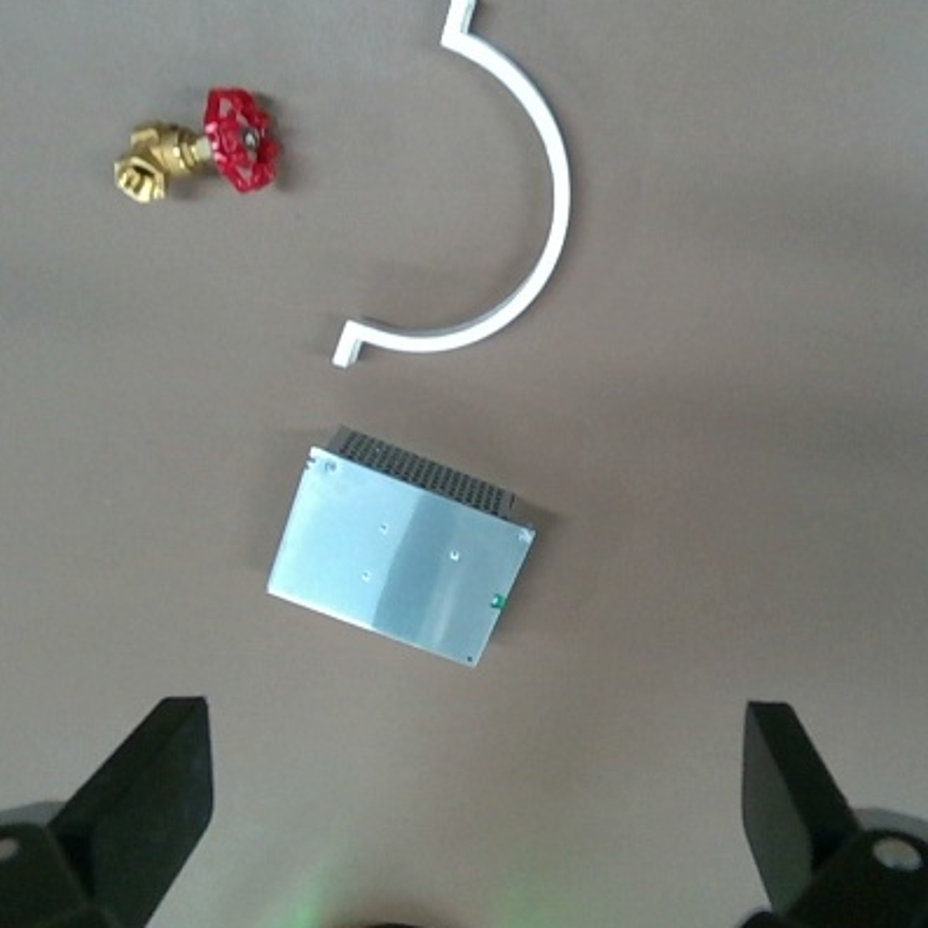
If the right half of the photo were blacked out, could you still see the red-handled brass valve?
Yes

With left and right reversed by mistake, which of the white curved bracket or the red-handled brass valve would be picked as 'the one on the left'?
The white curved bracket

